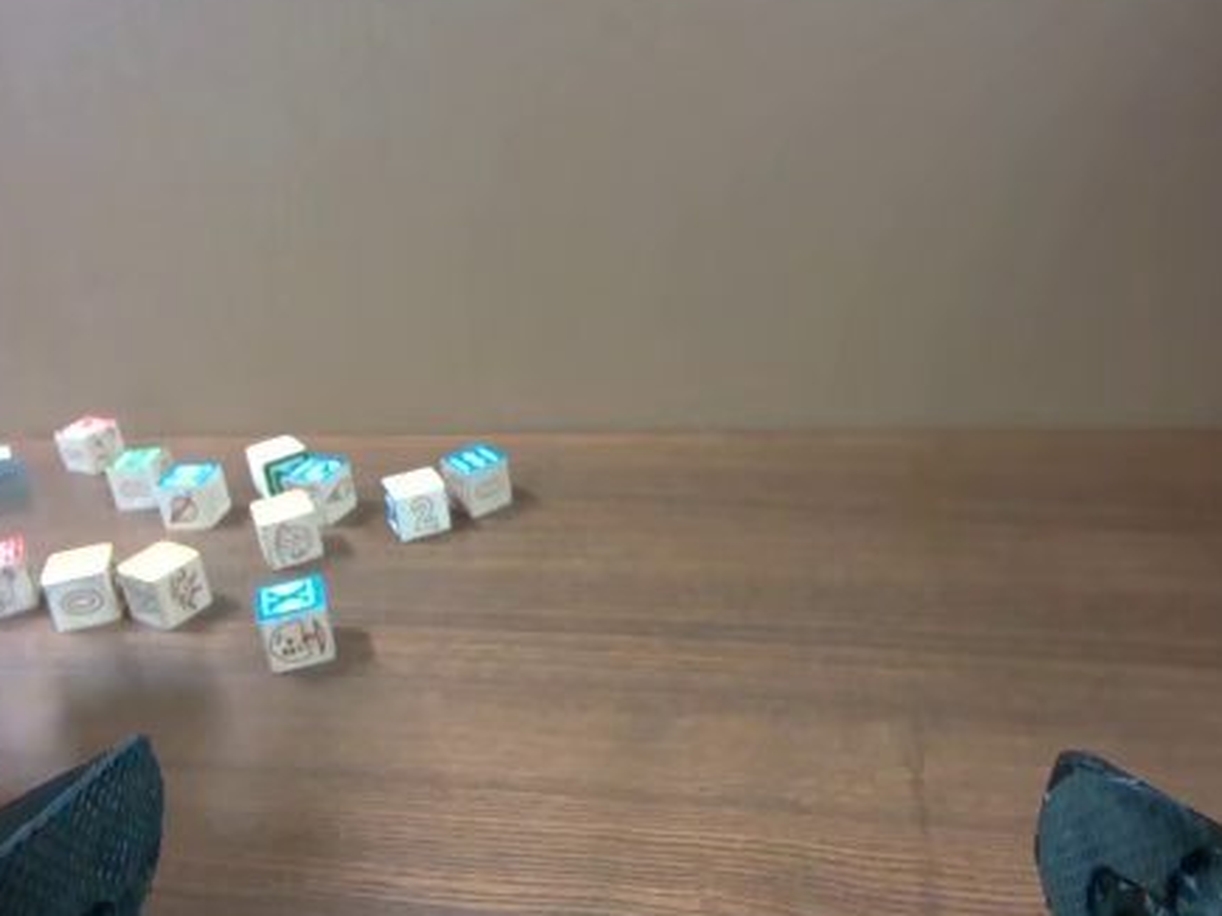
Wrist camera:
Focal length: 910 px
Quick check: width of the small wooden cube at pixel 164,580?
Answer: The width of the small wooden cube at pixel 164,580 is 3.9 cm.
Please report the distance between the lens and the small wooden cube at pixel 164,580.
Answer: From the viewpoint of this photo, the small wooden cube at pixel 164,580 is 44.7 cm away.
